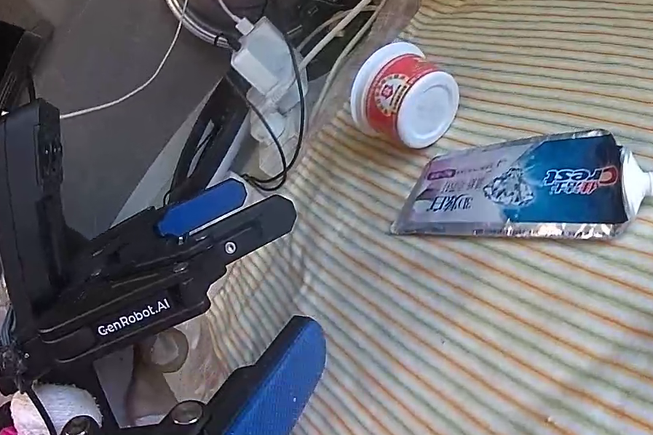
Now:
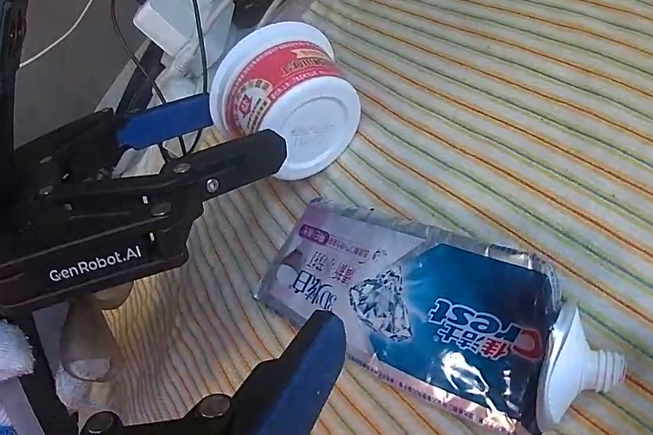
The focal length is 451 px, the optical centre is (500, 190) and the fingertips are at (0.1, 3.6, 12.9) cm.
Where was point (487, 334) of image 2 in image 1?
[582, 180]
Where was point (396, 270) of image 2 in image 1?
[516, 166]
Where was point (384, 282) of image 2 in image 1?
[509, 175]
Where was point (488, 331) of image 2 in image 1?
[583, 178]
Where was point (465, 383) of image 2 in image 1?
[574, 214]
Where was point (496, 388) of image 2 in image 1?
[594, 210]
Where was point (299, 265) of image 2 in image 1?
[433, 196]
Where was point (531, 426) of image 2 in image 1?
[622, 220]
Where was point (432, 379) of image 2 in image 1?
[552, 219]
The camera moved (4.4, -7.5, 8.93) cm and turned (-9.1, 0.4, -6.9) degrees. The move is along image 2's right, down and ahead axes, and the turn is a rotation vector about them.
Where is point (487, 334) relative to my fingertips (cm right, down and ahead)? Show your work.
Match in image 1: (582, 180)
Lens distortion: small
With the camera's turn undone = (582, 180) rotated by (9.1, -0.4, 6.9) degrees = (585, 118)
Shift in y = 118 - 334 = -216 px
Pixels from centre = 118 - 190 = -72 px
Depth = (focal length · move down - pixels from centre · move ahead) / shift = (451 · (-7.5) - (-72) · 8.93) / (-216) = (-3382.5 - (-642.96)) / (-216) = -2739.54 / (-216) = 12.7 cm
Right of the camera = (x - centre x) · depth / focal length = (487 - 500) · 12.7 / 451 = -0.4 cm
Down from the camera = (y - centre y) · depth / focal length = (334 - 190) · 12.7 / 451 = 4.1 cm
From the fingertips = (right, down, depth) - fingertips = (-0.4, 4.1, 12.7) - (0.1, 3.6, 12.9) = (-0.5, 0.5, -0.2) cm
Between the fingers? yes
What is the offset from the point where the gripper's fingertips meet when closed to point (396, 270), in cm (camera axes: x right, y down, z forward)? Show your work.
Match in image 1: (516, 166)
Lens distortion: small
With the camera's turn undone = (516, 166) rotated by (9.1, -0.4, 6.9) degrees = (520, 95)
Shift in y = 95 - 270 = -175 px
Pixels from centre = 95 - 190 = -95 px
Depth = (focal length · move down - pixels from centre · move ahead) / shift = (451 · (-7.5) - (-95) · 8.93) / (-175) = (-3382.5 - (-848.35)) / (-175) = -2534.15 / (-175) = 14.5 cm
Right of the camera ≈ -3.5 cm
Down from the camera ≈ 2.7 cm
From the fingertips = (right, down, depth) - fingertips = (-3.5, 2.7, 14.5) - (0.1, 3.6, 12.9) = (-3.6, -0.9, 1.6) cm
Between the fingers? no
